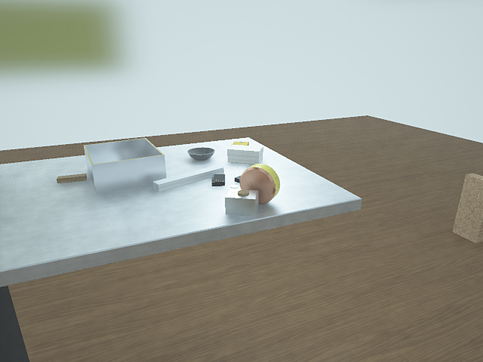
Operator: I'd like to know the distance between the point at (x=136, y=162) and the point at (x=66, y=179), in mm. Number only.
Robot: 202
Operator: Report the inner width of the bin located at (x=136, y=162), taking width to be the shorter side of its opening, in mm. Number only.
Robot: 161
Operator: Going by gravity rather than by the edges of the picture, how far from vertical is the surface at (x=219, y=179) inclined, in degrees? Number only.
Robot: 88
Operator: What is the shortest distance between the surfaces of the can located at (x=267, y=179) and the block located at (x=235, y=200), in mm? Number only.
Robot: 8
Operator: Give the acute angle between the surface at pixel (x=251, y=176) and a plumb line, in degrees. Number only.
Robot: 0
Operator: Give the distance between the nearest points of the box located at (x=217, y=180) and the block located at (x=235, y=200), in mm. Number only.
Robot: 113
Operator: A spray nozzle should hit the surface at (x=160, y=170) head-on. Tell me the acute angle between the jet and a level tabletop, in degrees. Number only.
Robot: 0
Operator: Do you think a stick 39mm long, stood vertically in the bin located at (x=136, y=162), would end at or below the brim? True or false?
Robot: true
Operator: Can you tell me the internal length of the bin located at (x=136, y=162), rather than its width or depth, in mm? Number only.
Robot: 188
